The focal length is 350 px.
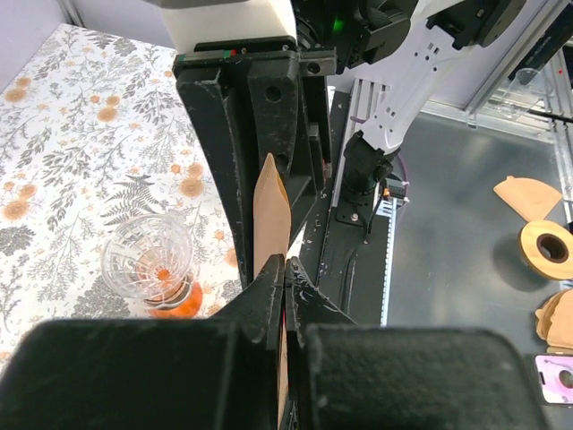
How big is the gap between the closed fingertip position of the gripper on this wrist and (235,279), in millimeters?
479

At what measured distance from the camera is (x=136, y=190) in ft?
2.20

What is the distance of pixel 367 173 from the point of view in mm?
620

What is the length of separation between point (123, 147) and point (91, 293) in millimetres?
304

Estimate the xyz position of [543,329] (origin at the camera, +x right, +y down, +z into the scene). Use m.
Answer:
(0.455, 0.197, 0.613)

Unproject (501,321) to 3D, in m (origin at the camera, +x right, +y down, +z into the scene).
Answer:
(0.387, 0.186, 0.624)

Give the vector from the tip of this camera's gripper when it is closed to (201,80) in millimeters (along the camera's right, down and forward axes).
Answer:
(-36, -80, 4)

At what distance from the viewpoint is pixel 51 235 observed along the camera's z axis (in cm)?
61.3

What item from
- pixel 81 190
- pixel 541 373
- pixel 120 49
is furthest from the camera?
pixel 120 49

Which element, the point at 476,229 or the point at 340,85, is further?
the point at 340,85

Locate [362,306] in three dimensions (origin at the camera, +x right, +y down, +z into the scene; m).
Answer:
(0.130, 0.155, 0.610)

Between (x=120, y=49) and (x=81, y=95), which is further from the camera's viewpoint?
(x=120, y=49)

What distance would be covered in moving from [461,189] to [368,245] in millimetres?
263

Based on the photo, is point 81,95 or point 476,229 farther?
point 81,95

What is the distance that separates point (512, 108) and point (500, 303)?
531 millimetres

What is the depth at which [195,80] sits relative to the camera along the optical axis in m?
0.15

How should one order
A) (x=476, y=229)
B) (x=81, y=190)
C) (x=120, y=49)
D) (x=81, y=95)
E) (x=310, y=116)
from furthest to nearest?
(x=120, y=49) > (x=81, y=95) > (x=476, y=229) > (x=81, y=190) > (x=310, y=116)

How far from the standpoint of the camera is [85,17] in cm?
87.9

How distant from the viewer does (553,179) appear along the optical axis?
2.595 feet

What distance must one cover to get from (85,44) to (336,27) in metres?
0.84

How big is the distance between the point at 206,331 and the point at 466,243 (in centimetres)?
75.1

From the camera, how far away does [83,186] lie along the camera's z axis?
2.175ft

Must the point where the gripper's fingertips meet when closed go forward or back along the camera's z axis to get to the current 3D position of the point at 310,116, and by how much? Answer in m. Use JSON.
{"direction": "forward", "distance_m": 0.047}

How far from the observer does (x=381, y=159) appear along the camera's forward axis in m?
0.58

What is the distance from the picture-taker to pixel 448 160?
2.576ft

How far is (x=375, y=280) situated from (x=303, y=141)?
49.7 cm

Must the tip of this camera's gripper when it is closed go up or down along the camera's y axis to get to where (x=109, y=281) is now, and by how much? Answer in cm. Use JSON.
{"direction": "down", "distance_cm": 5.2}
